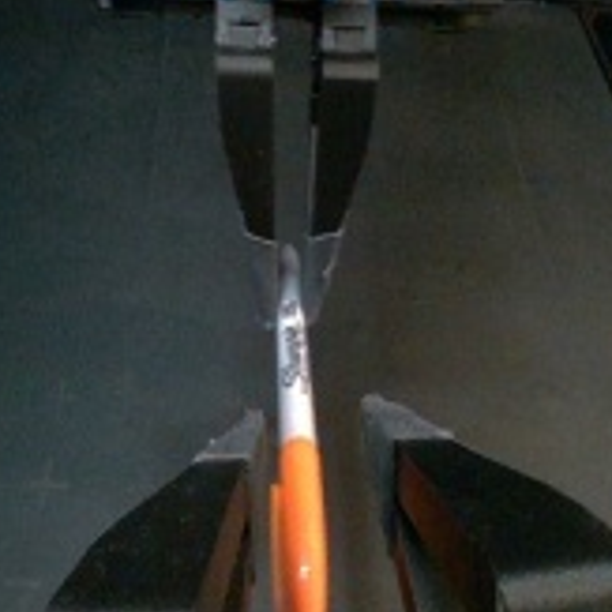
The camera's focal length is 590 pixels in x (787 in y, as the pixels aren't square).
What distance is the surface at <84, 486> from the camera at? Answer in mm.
293 millimetres

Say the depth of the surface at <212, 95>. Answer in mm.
447 millimetres

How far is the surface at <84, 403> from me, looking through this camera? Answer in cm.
31.5 centimetres

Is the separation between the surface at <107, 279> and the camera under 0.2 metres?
No

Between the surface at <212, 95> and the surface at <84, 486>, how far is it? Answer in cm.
24.6 centimetres

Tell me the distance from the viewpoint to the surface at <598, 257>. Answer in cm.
40.9 centimetres

